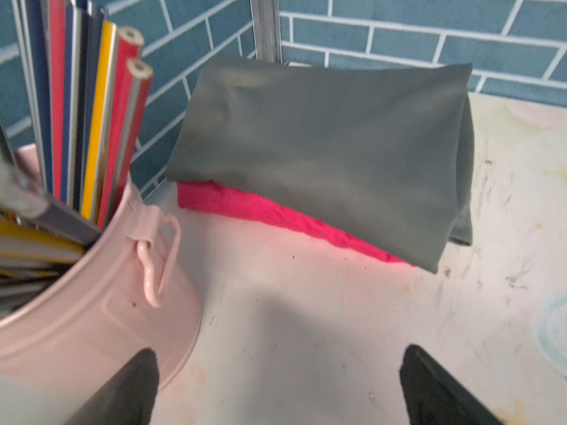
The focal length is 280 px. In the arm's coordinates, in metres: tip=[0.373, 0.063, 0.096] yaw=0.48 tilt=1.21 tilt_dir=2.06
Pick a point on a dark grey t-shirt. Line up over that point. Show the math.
Dark grey t-shirt: at (320, 157)
Spot straight below the gripper: (279, 409)
Offset right in the picture ~ 0.033 m
Offset up in the picture ~ 0.134 m
Picture right, in the arm's axes = (cos(yaw), sin(yaw)) = (cos(0.48), sin(0.48)) = (0.887, 0.462)
Picture up, in the arm's axes = (-sin(yaw), cos(yaw)) = (-0.462, 0.887)
Move = offset right * picture right + offset up * picture up = 0.033 * (0.887, 0.462) + 0.134 * (-0.462, 0.887) = (-0.033, 0.134) m
Target = tip + move = (0.373, 0.063) + (-0.033, 0.134) = (0.340, 0.197) m
Length of the move = sqrt((-0.033)**2 + 0.134**2) = 0.138 m
Lined up before the move (within 0.02 m)? 0.138 >= 0.02, so no
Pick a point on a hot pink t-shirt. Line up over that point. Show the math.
Hot pink t-shirt: at (277, 211)
Spot straight below the gripper: (279, 409)
Offset right in the picture ~ 0.001 m
Offset up in the picture ~ 0.118 m
Picture right, in the arm's axes = (cos(yaw), sin(yaw)) = (cos(0.48), sin(0.48)) = (0.887, 0.462)
Picture up, in the arm's axes = (-sin(yaw), cos(yaw)) = (-0.462, 0.887)
Move = offset right * picture right + offset up * picture up = 0.001 * (0.887, 0.462) + 0.118 * (-0.462, 0.887) = (-0.054, 0.105) m
Target = tip + move = (0.373, 0.063) + (-0.054, 0.105) = (0.319, 0.168) m
Length of the move = sqrt((-0.054)**2 + 0.105**2) = 0.118 m
Lined up before the move (within 0.02 m)? 0.118 >= 0.02, so no
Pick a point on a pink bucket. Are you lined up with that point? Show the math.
Pink bucket: at (81, 327)
Spot straight below the gripper: (279, 409)
Offset right in the picture ~ -0.074 m
Offset up in the picture ~ 0.014 m
Picture right, in the arm's axes = (cos(yaw), sin(yaw)) = (cos(0.48), sin(0.48)) = (0.887, 0.462)
Picture up, in the arm's axes = (-sin(yaw), cos(yaw)) = (-0.462, 0.887)
Move = offset right * picture right + offset up * picture up = -0.074 * (0.887, 0.462) + 0.014 * (-0.462, 0.887) = (-0.072, -0.022) m
Target = tip + move = (0.373, 0.063) + (-0.072, -0.022) = (0.301, 0.041) m
Length of the move = sqrt((-0.072)**2 + (-0.022)**2) = 0.075 m
Lined up (within 0.02 m)? 0.075 >= 0.02, so no
